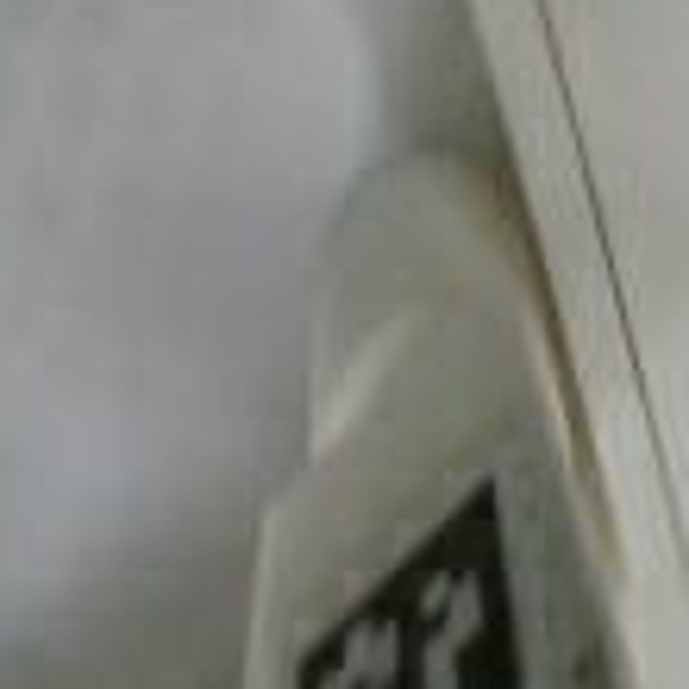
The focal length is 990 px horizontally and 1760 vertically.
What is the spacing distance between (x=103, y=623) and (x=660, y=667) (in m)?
0.087

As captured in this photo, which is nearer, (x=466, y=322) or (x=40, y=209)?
(x=466, y=322)

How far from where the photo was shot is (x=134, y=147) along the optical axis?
0.140 m

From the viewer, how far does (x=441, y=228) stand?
0.425ft

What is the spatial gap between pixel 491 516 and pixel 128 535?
3.44 inches

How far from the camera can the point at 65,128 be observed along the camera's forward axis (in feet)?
0.458

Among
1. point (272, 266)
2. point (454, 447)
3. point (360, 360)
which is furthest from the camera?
point (272, 266)

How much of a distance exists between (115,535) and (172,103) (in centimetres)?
4.2

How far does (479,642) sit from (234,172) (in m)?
0.076

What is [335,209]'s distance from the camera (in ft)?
0.468

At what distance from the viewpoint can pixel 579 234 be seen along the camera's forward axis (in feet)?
0.377

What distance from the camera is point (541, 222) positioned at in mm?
114

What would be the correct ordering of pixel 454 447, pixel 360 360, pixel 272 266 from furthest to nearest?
pixel 272 266 > pixel 360 360 > pixel 454 447

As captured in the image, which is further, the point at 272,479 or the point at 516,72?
the point at 272,479

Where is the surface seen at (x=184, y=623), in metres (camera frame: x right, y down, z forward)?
(-0.026, 0.025, 0.163)

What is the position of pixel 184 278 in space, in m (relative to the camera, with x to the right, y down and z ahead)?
(-0.023, -0.005, 0.146)

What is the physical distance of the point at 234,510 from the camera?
0.157 meters

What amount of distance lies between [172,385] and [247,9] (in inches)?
1.37

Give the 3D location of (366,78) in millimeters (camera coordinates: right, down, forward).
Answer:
(3, -21, 137)

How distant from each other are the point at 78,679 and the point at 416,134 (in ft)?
0.249

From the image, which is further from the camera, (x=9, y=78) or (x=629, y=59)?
(x=9, y=78)

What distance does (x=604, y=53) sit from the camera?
0.356ft

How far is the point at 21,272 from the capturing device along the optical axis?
14.6 cm
